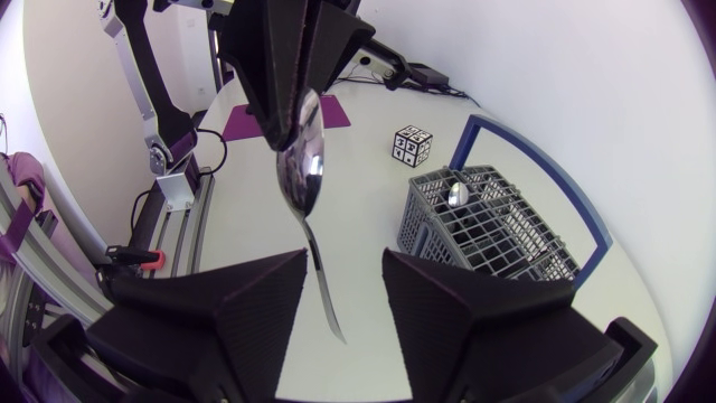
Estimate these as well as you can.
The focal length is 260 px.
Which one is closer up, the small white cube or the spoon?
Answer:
The spoon
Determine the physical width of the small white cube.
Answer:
8.4 centimeters
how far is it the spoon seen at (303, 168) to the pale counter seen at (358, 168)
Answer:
43.6 centimeters
